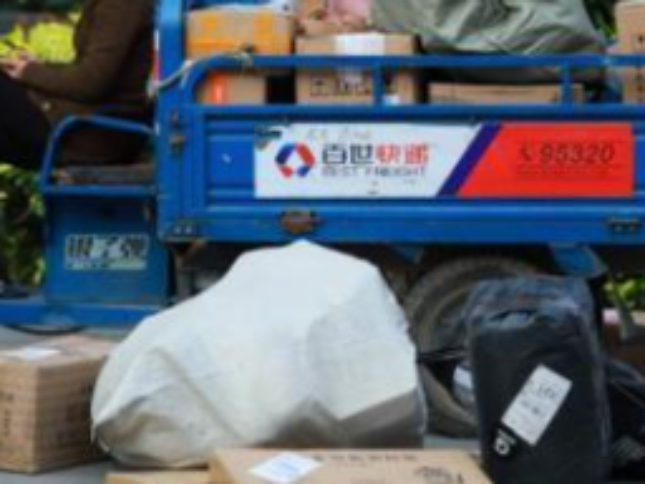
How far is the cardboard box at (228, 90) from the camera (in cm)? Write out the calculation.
Edges: (200, 87), (267, 87)
Physical span ~ 21.4 cm
Span in the image = 267 - 200 = 67 px
Focal length ~ 4720 px
Depth = focal length * physical span / span in the image = 4720 * 21.4 / 67 = 1507.6 cm
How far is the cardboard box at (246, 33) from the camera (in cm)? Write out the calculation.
Edges: (185, 34), (294, 29)
Physical span ~ 34.8 cm
Span in the image = sqrt((294 - 185)**2 + (34 - 29)**2) = 109 px
Depth = focal length * physical span / span in the image = 4720 * 34.8 / 109 = 1506.9 cm
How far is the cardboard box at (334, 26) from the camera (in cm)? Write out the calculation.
Edges: (298, 27), (369, 25)
Physical span ~ 23.5 cm
Span in the image = sqrt((369 - 298)**2 + (27 - 25)**2) = 71 px
Depth = focal length * physical span / span in the image = 4720 * 23.5 / 71 = 1562.3 cm
